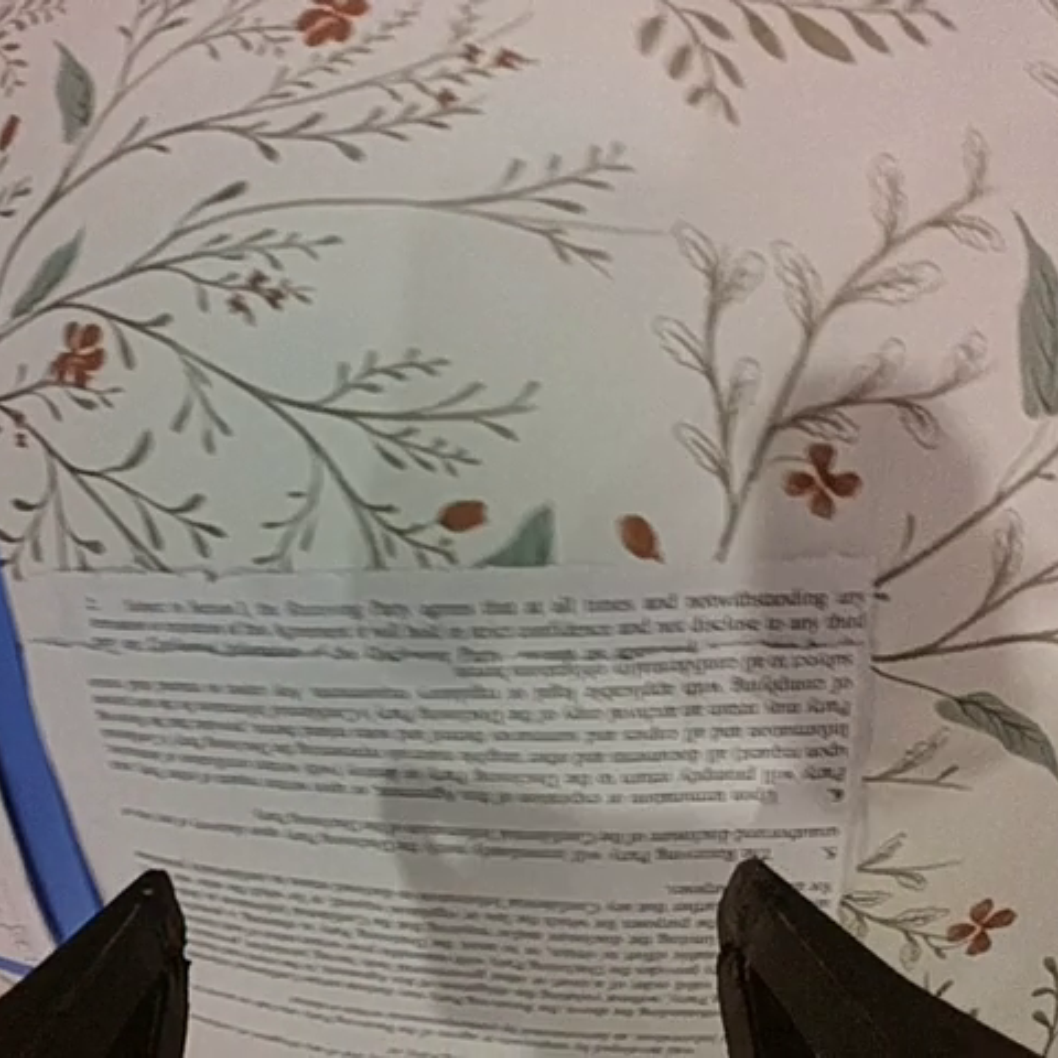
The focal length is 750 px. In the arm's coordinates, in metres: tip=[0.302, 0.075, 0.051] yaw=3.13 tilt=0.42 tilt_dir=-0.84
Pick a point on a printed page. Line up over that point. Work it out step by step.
Printed page: at (450, 810)
Going straight down, the gripper lands at: (518, 773)
Error right in the picture ≈ -0.014 m
Error up in the picture ≈ -0.009 m
Picture right, in the arm's axes = (cos(yaw), sin(yaw)) = (cos(3.13), sin(3.13)) = (-1.000, 0.012)
Picture up, in the arm's axes = (-sin(yaw), cos(yaw)) = (-0.012, -1.000)
Move = error right × picture right + error up × picture up = -0.014 × (-1.000, 0.012) + (-0.009) × (-0.012, -1.000) = (0.014, 0.009) m
Goal = tip + move = (0.302, 0.075) + (0.014, 0.009) = (0.316, 0.084) m
Distance to move = √(0.014² + 0.009²) = 0.017 m
Lined up before the move (within 0.02 m)? 0.017 < 0.02, so yes
